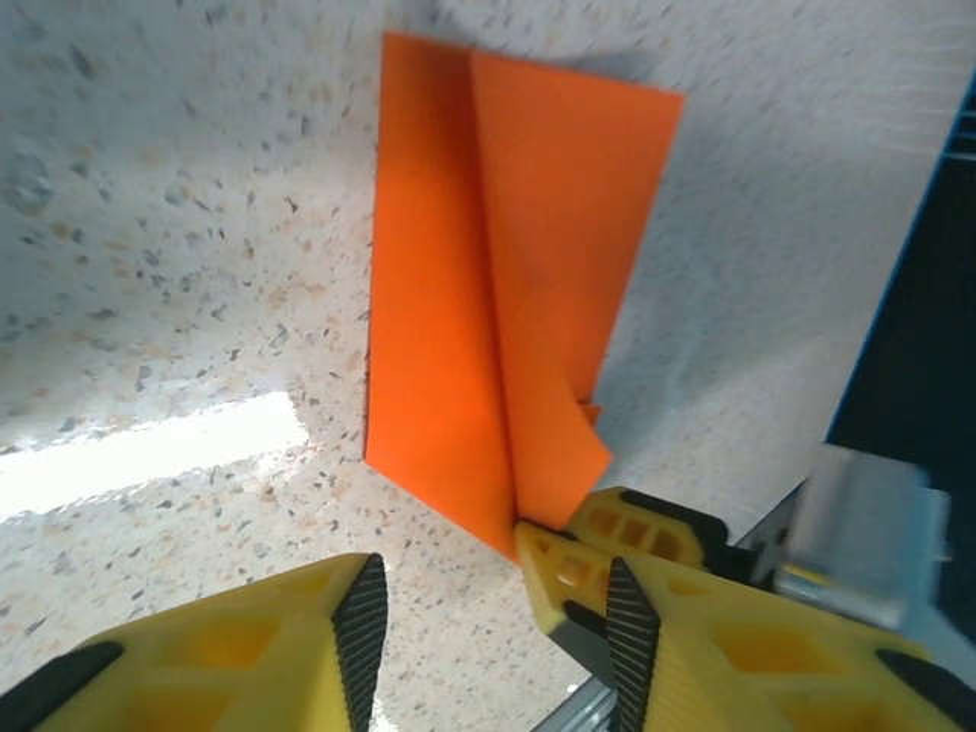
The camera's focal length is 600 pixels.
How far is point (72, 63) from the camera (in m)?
0.086
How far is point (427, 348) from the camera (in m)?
0.157
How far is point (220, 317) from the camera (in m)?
0.115
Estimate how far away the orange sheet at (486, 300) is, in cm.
17.1
